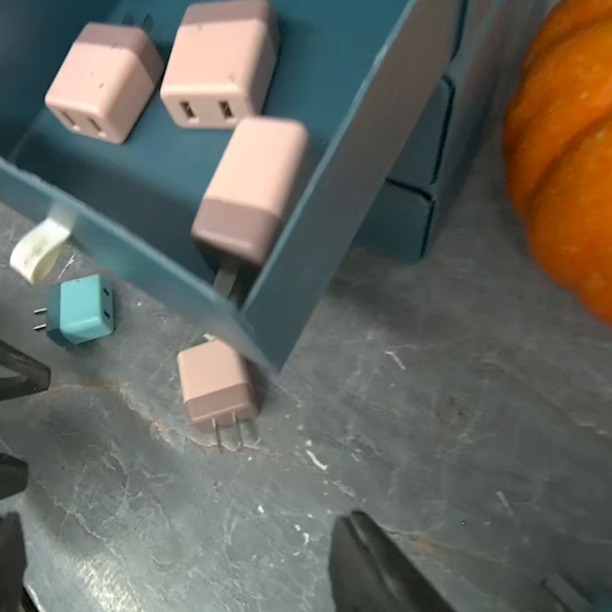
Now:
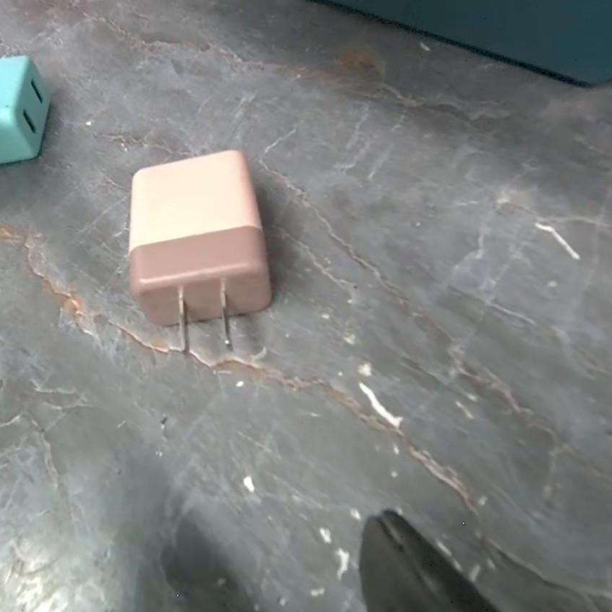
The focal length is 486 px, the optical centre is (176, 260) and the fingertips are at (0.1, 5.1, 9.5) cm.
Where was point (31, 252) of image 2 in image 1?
[124, 396]
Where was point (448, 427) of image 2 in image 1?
[348, 467]
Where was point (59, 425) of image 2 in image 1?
[163, 493]
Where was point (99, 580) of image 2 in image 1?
[198, 567]
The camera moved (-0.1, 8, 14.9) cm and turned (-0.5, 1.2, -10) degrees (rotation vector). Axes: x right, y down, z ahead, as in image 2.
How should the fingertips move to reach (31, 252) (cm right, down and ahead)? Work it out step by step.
Same point in image 1: (124, 396)
Lens distortion: small, but non-square pixels can throw off triangulation
Depth by eye ~ 19.1 cm
Right of the camera = (x - centre x) * depth / focal length = (31 - 176) * 19.1 / 486 = -5.7 cm
Down from the camera = (y - centre y) * depth / focal length = (252 - 260) * 19.1 / 486 = -0.3 cm
From the fingertips = (right, down, depth) - fingertips = (-5.7, -0.3, 19.1) - (0.1, 5.1, 9.5) = (-5.8, -5.4, 9.6) cm
Between the fingers? no
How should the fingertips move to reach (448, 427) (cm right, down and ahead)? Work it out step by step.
Same point in image 1: (348, 467)
Lens distortion: small
Corrected for the turn = (348, 467) rotated by (0.5, -1.2, 10) degrees = (298, 486)
Shift in x = 298 - 448 = -150 px
Pixels from centre = 298 - 176 = 122 px
Depth = (focal length * move right - pixels from centre * move ahead) / shift = (486 * (-0.1) - 122 * 14.9) / (-150) = (-48.6 - 1817.8) / (-150) = -1866.4 / (-150) = 12.4 cm
Right of the camera ~ 6.9 cm
Down from the camera ~ 4.0 cm
From the fingertips = (right, down, depth) - fingertips = (6.9, 4.0, 12.4) - (0.1, 5.1, 9.5) = (6.8, -1.1, 2.9) cm
Between the fingers? no
